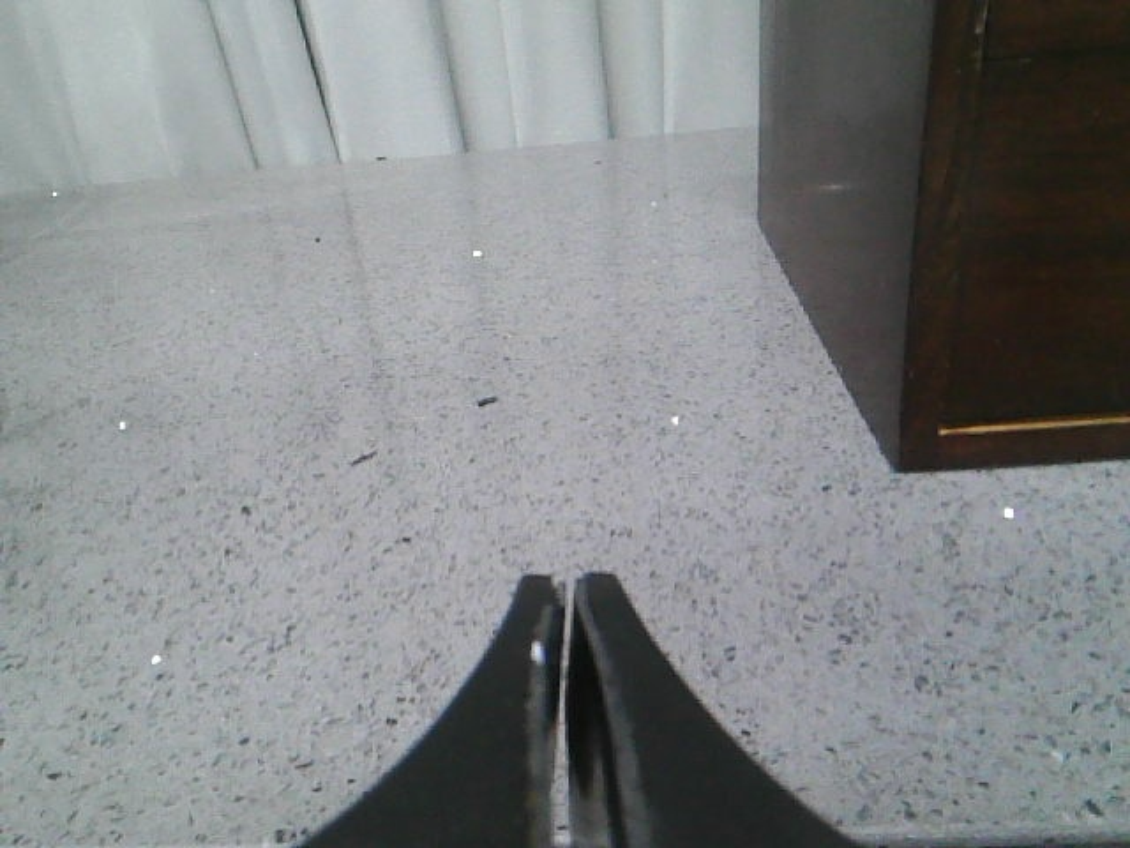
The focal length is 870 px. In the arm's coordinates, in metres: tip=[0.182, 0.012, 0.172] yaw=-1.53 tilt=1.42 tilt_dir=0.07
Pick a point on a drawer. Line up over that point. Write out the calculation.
Drawer: pixel (1010, 34)
Going straight down, the gripper lands: below the picture
Offset right in the picture ≈ 0.112 m
Offset up in the picture ≈ 0.134 m
Picture right, in the arm's axes = (cos(yaw), sin(yaw)) = (cos(-1.53), sin(-1.53)) = (0.041, -0.999)
Picture up, in the arm's axes = (-sin(yaw), cos(yaw)) = (0.999, 0.041)
Move = offset right · picture right + offset up · picture up = 0.112 · (0.041, -0.999) + 0.134 · (0.999, 0.041) = (0.138, -0.106) m
Target = tip + move = (0.182, 0.012) + (0.138, -0.106) = (0.320, -0.094) m
Length of the move = √(0.138² + (-0.106)²) = 0.174 m
Lined up to begin with (within 0.02 m)? 0.174 ≥ 0.02, so no
